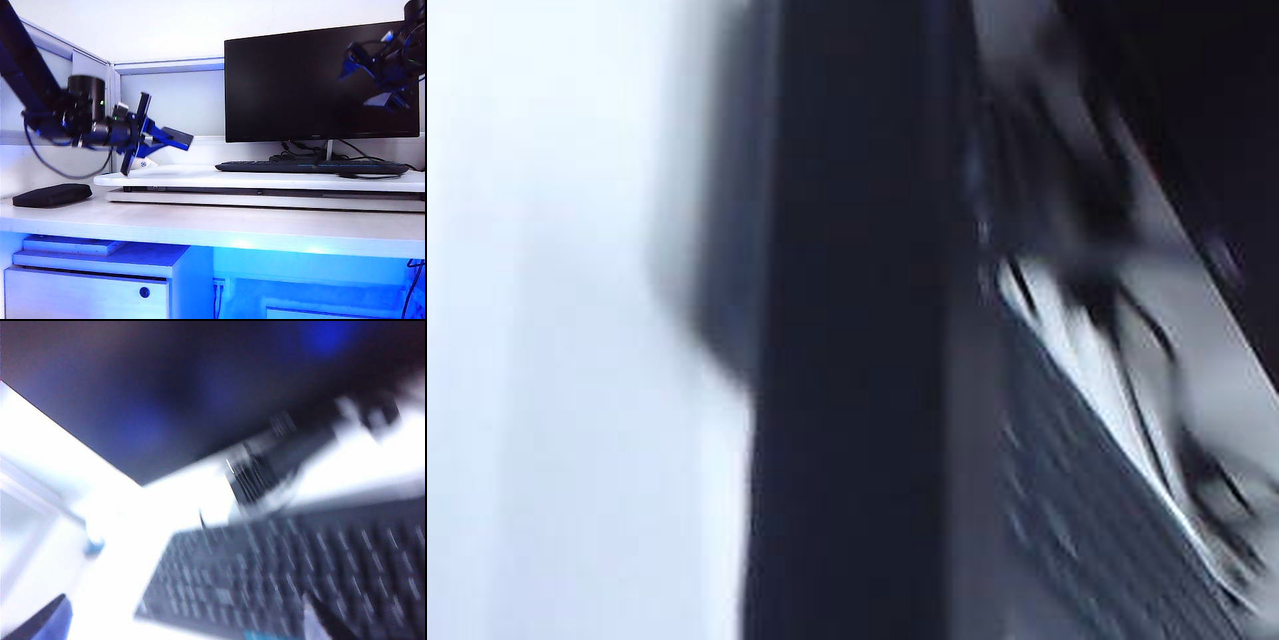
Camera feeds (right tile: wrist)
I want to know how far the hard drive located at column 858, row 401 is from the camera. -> Roughly 0.075 meters.
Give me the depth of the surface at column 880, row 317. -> Roughly 0.076 meters.
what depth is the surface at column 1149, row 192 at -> Roughly 0.584 meters.
